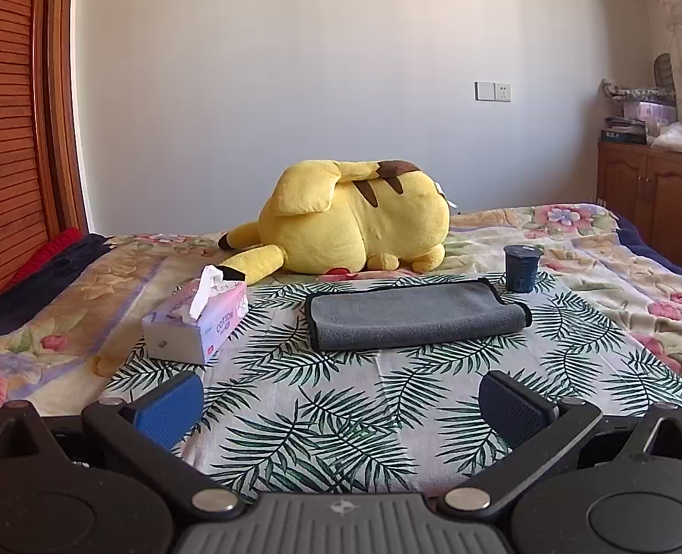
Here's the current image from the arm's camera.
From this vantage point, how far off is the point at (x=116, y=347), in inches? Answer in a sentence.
Along the camera's viewing axis, the point at (x=116, y=347) is 21.3in out.

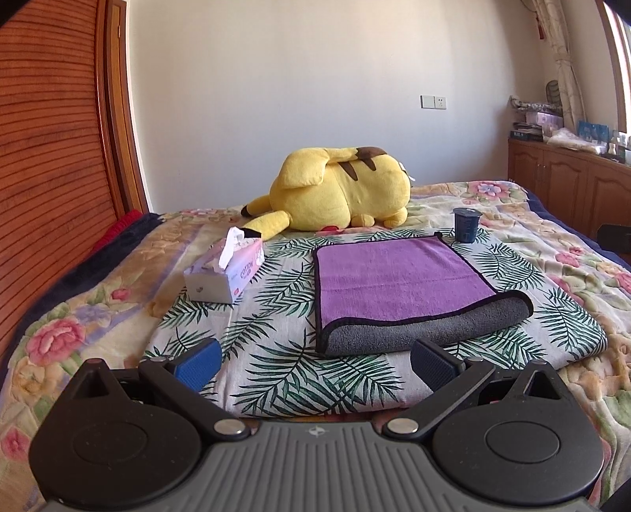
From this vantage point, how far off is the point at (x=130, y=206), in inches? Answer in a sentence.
Along the camera's viewing axis, the point at (x=130, y=206) is 31.4in out.

